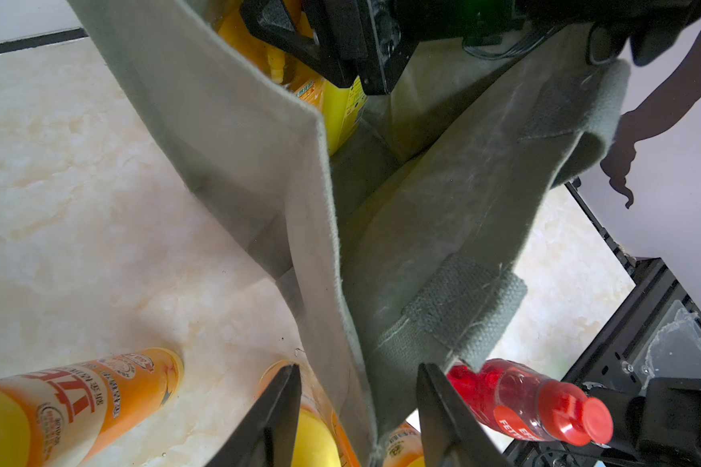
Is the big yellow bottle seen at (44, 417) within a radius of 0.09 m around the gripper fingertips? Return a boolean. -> False
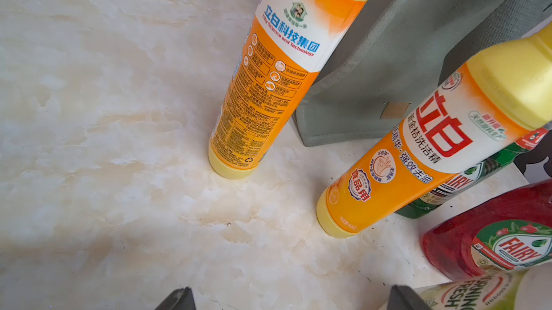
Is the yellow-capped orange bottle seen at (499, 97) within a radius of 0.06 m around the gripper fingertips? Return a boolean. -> False
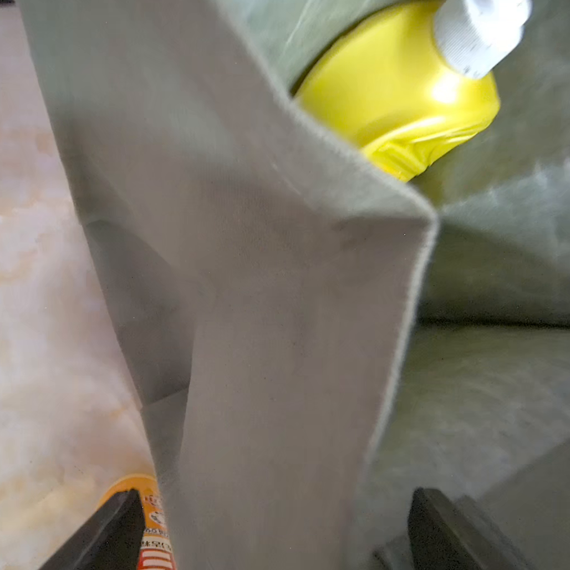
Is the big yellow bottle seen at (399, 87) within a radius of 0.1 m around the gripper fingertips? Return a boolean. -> False
